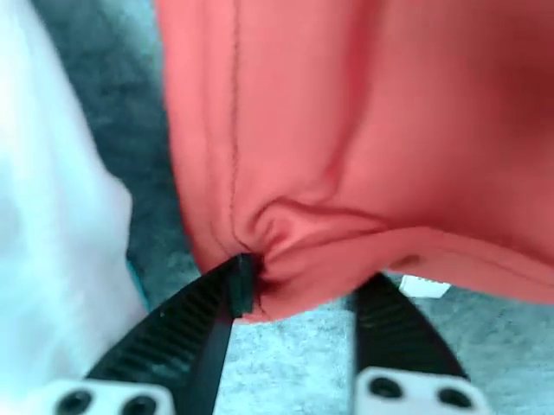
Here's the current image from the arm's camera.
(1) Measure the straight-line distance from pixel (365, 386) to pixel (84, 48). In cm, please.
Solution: ~11.3 cm
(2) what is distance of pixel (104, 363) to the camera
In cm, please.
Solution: ~8.4 cm
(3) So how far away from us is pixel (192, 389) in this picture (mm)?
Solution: ~80 mm
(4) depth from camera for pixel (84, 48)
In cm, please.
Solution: ~11.4 cm
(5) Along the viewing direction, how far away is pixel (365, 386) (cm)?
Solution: ~7.3 cm
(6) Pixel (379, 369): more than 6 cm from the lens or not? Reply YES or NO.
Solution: YES
